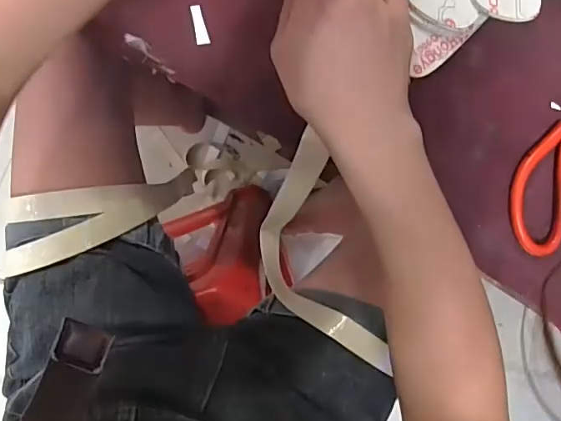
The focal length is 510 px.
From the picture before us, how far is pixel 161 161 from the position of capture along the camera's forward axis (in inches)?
39.04

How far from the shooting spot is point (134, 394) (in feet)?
1.103

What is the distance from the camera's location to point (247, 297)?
0.540 m

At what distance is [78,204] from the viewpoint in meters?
0.425

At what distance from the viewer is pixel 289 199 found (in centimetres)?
43.4

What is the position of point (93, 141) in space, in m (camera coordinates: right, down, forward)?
(-0.162, -0.063, 0.426)

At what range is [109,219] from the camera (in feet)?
1.406

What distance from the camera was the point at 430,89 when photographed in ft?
1.163

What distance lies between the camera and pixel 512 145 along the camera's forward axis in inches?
14.34

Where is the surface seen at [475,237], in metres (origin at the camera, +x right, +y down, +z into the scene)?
(0.149, 0.018, 0.371)

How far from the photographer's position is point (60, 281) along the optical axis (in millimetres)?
404
